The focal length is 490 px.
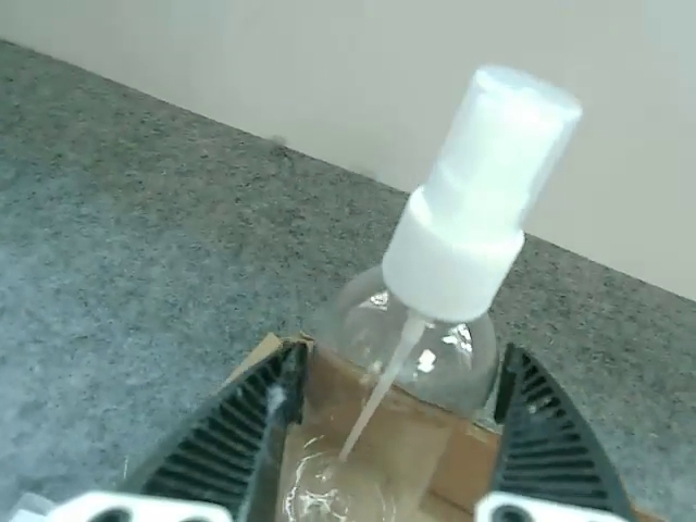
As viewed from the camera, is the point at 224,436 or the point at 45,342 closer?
the point at 224,436

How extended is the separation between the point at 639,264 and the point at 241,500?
0.257 metres

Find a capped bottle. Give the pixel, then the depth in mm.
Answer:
(435, 360), 99 mm

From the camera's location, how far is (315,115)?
299 millimetres

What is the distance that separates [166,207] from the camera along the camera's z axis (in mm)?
259

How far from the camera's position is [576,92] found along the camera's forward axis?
0.232 m

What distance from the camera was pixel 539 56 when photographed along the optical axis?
9.05 inches

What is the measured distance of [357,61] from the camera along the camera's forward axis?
10.59 inches

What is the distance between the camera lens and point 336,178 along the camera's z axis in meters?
0.301

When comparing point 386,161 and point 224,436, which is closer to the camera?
point 224,436

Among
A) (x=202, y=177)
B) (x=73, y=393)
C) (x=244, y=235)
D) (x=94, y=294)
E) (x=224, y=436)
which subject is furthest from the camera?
(x=202, y=177)

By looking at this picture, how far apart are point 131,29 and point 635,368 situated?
1.158 feet

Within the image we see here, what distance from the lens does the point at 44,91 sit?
32.5 centimetres

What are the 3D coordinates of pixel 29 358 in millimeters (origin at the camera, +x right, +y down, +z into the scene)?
(-125, 37, 185)

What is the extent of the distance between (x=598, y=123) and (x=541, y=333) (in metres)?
0.104

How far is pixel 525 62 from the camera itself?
23.4 centimetres

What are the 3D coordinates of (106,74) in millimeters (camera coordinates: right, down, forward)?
(-181, -133, 350)

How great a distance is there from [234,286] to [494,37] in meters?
0.169
